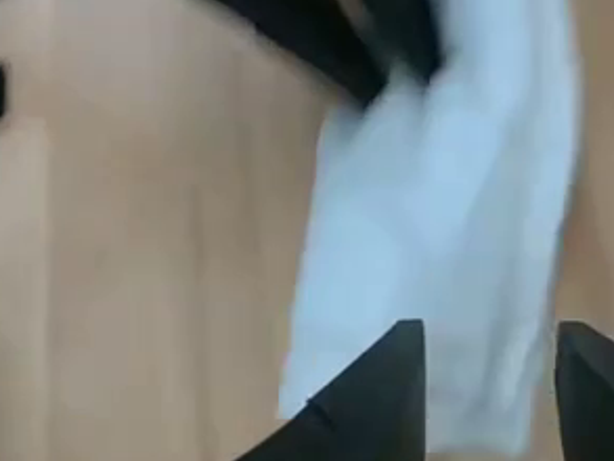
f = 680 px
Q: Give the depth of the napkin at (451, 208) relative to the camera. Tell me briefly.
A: Somewhere near 145 mm.
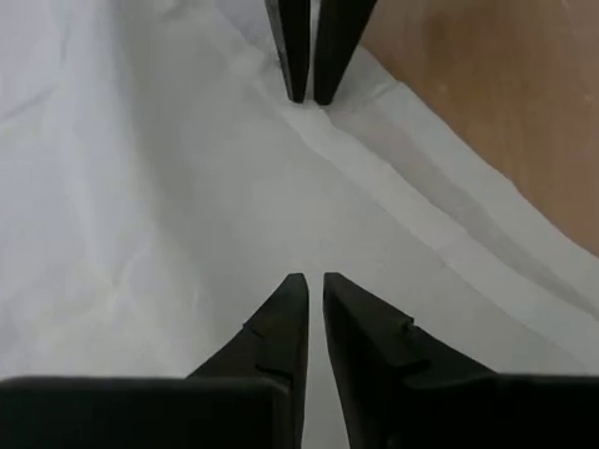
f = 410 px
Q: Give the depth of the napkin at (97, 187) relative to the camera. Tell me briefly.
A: Somewhere near 173 mm.
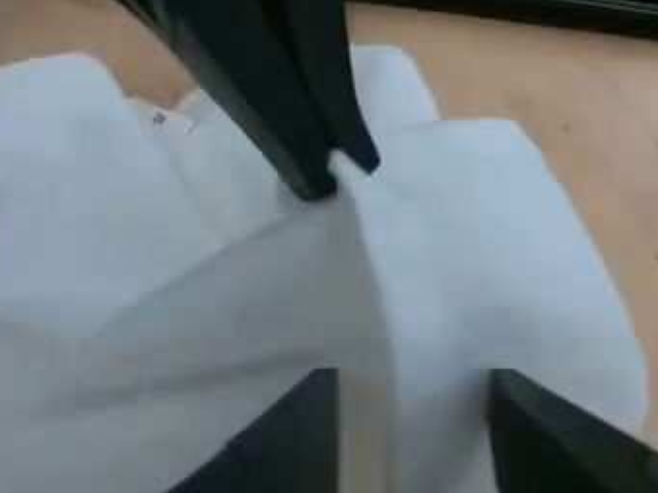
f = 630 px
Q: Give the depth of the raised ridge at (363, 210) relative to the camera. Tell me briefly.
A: Somewhere near 105 mm.
